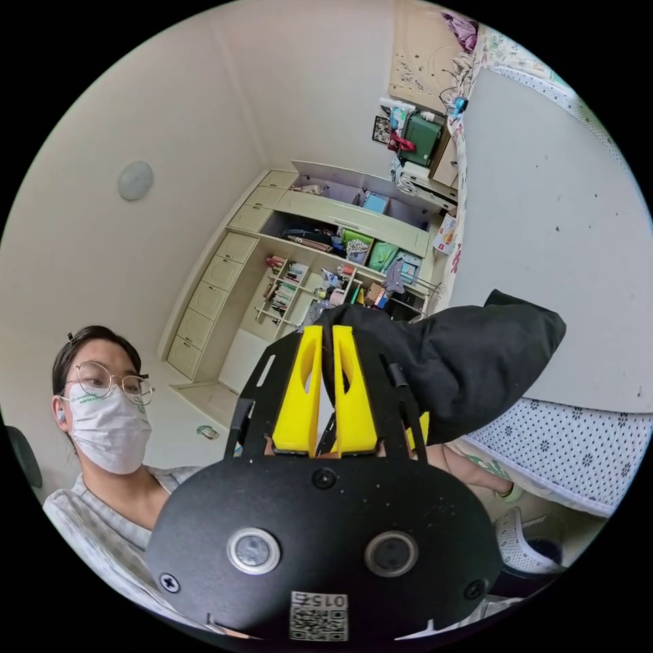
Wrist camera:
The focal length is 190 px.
**Question:** Which one is closer up, point (407, 215) or point (284, 358)?
**Answer:** Point (284, 358) sits closer.

**Question:** Find the depth of point (300, 235). No need to be exact.
**Answer:** It's about 2.8 metres away.

**Question:** What depth does the camera see point (212, 297) at? No need to be exact.
**Answer:** The depth is 2.7 metres.

**Question:** Of point (377, 292) and point (409, 182), which one is farther from the camera?
**Answer:** Point (377, 292), I'd say.

